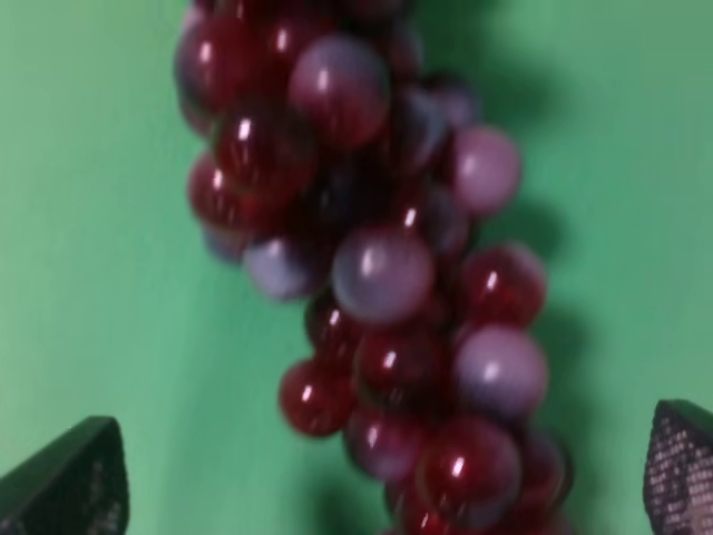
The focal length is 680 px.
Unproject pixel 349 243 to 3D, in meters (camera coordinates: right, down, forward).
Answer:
(-0.002, -0.005, 0.123)

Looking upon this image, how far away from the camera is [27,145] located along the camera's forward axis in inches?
7.50

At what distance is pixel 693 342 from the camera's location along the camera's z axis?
0.188 metres

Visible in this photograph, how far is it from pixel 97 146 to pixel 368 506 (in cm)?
12.3

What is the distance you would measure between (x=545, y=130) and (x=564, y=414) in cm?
8.0

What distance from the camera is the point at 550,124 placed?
0.196m

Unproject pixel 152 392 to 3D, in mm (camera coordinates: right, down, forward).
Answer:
(-56, 33, 185)

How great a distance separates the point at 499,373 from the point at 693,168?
10.7 cm

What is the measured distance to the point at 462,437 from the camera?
0.119 metres

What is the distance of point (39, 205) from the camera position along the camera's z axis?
18.9 cm

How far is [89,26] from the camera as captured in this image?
19.3 centimetres

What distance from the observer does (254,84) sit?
12.8cm

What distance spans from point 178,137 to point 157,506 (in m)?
0.100

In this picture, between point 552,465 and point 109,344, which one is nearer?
point 552,465

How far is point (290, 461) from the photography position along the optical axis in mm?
183

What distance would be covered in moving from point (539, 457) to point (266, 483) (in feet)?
0.261

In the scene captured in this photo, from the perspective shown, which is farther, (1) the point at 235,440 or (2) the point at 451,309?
(1) the point at 235,440

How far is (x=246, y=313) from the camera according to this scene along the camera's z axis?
0.612ft

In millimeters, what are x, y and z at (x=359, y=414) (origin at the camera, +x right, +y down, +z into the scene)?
(0, 29, 135)

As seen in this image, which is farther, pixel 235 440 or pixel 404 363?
pixel 235 440

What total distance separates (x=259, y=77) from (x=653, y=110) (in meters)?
0.122
